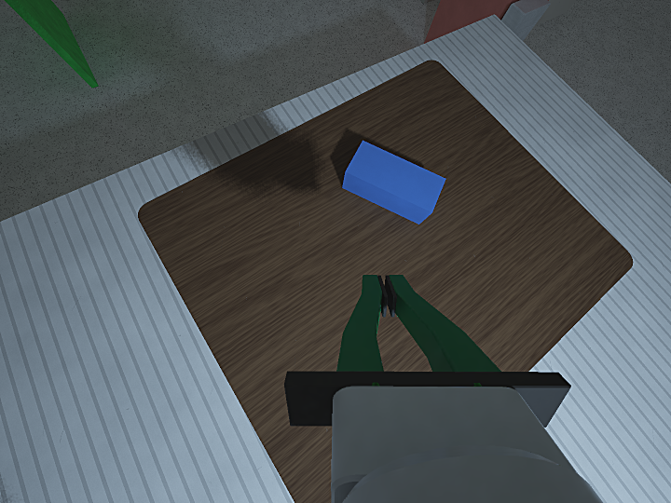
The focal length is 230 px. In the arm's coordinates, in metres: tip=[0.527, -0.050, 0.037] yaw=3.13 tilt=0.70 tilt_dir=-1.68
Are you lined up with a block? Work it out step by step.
Block: pixel (392, 183)
Where the gripper would land if lowered vertically: (355, 296)
Gap right in the image ≈ 0.042 m
Gap up in the image ≈ 0.128 m
Image right, in the arm's axes = (cos(yaw), sin(yaw)) = (cos(3.13), sin(3.13)) = (-1.000, 0.012)
Image up, in the arm's axes = (-sin(yaw), cos(yaw)) = (-0.012, -1.000)
Move = gap right · image right + gap up · image up = 0.042 · (-1.000, 0.012) + 0.128 · (-0.012, -1.000) = (-0.044, -0.127) m
New position = tip + move = (0.527, -0.050) + (-0.044, -0.127) = (0.483, -0.177) m
Length of the move = √((-0.044)² + (-0.127)²) = 0.134 m
Lined up (within 0.02 m)? 0.134 ≥ 0.02, so no
